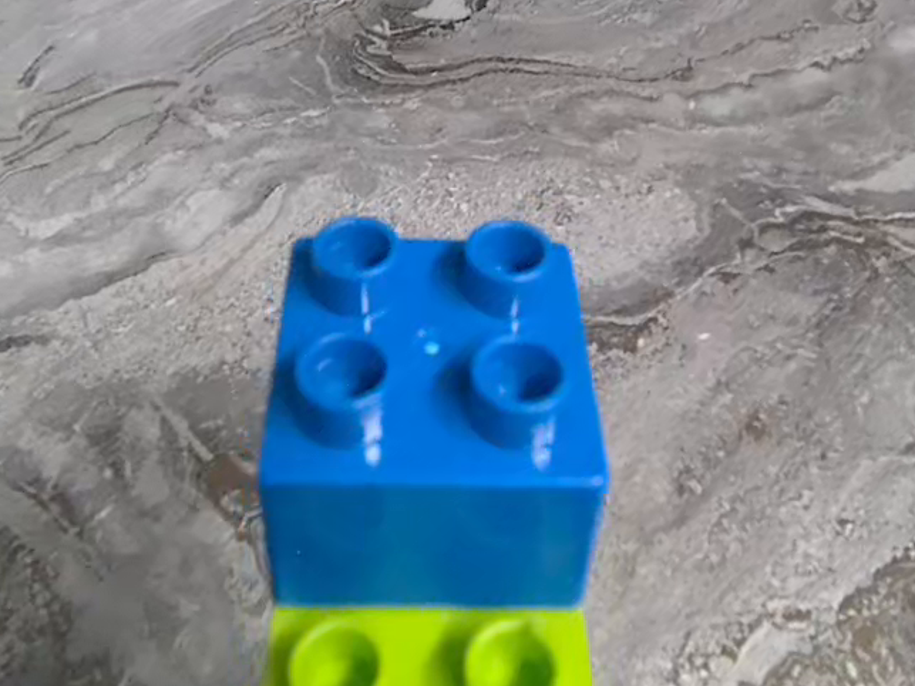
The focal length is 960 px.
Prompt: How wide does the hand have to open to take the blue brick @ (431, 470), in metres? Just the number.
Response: 0.031

